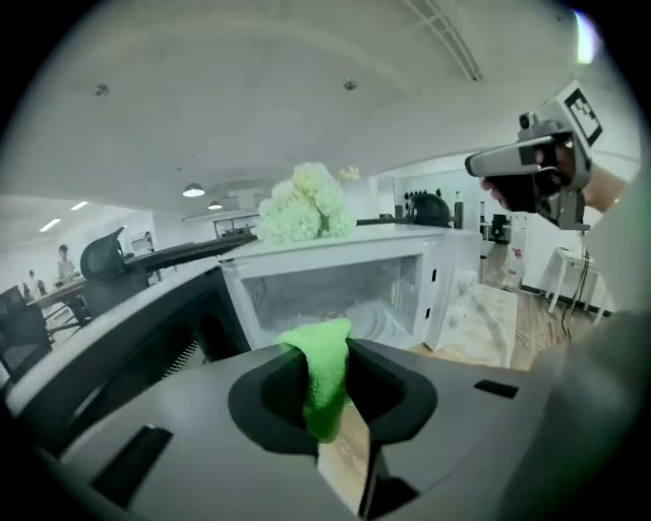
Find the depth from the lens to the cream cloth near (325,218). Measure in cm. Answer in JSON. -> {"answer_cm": null}
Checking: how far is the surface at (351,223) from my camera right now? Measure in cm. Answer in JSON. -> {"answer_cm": 23.6}
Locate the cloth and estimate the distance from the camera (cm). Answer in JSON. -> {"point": [317, 384], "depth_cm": 9.8}
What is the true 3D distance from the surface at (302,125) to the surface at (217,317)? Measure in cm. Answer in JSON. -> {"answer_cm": 415.0}
